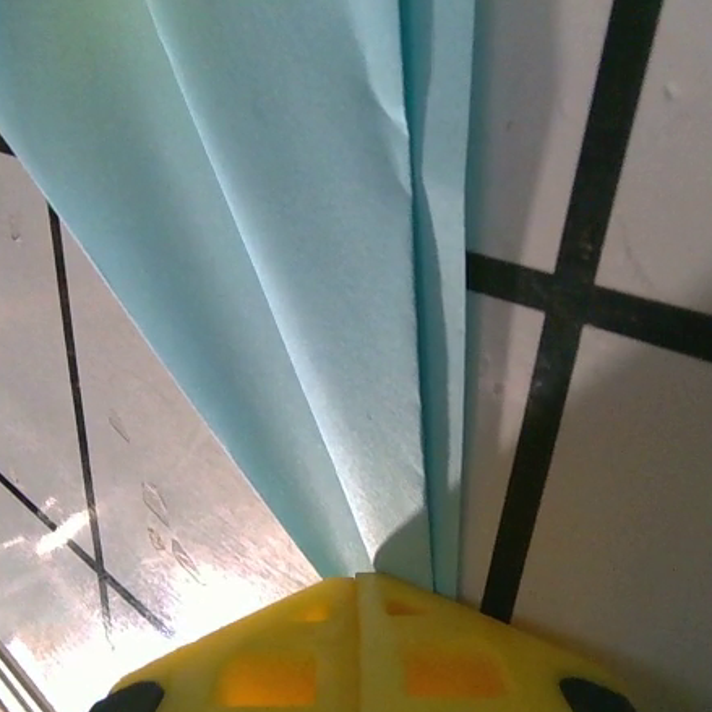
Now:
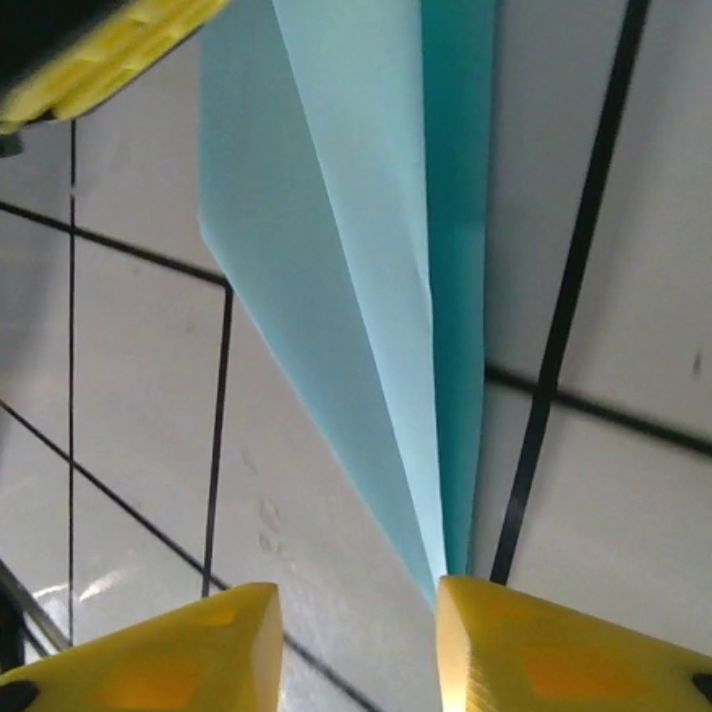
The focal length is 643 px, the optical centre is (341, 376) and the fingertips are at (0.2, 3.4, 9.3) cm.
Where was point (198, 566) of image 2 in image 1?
[89, 561]
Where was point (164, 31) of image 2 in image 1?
out of view
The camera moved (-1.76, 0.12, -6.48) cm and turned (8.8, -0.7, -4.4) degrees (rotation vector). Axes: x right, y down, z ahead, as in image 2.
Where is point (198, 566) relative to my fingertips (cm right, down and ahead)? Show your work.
Same point in image 1: (89, 561)
Lens distortion: small
Corrected for the turn = (89, 561) rotated by (-8.8, 0.7, 4.4) degrees = (66, 651)
Parallax in x = 66 - 198 = -132 px
Pixels from centre = 66 - 341 = -275 px
Depth = (focal length * move right - pixels from centre * move ahead) / parallax = (643 * (-1.76) - (-275) * (-6.48)) / (-132) = (-1131.68 - 1782) / (-132) = -2913.68 / (-132) = 22.1 cm
Right of the camera = (x - centre x) * depth / focal length = (198 - 341) * 22.1 / 643 = -4.9 cm
Down from the camera = (y - centre y) * depth / focal length = (566 - 376) * 22.1 / 643 = 6.5 cm
Offset = (right, down, depth) - fingertips = (-4.9, 6.5, 22.1) - (0.2, 3.4, 9.3) = (-5.1, 3.1, 12.8) cm
Between the fingers? no
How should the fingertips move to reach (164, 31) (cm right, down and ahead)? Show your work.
Same point in image 1: out of view, so can't triangulate
Depth by eye ~ 10.9 cm
Right of the camera = (x - centre x) * depth / focal length = (164 - 341) * 10.9 / 643 = -3.0 cm
Down from the camera = (y - centre y) * depth / focal length = (31 - 376) * 10.9 / 643 = -5.8 cm
Offset = (right, down, depth) - fingertips = (-3.0, -5.8, 10.9) - (0.2, 3.4, 9.3) = (-3.2, -9.2, 1.6) cm
Between the fingers? no
